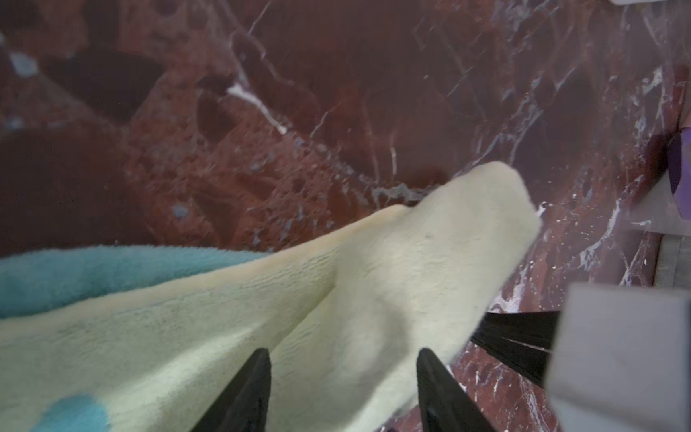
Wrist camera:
The actual distance between point (582, 8) and point (244, 256) is close to 30.1 centimetres.
Point (47, 421) lies at roughly 9.0 centimetres from the camera.
Point (47, 421) and point (412, 23) are 21.6 centimetres apart.
From the viewpoint of this photo, point (127, 395) is 9.9 centimetres away.
The camera is separated from point (244, 256) by 11.6 centimetres.
The distance from the camera to point (412, 23) is 14.2 centimetres.
Between point (582, 8) and point (609, 135), the nearer to the camera turns out to be point (582, 8).
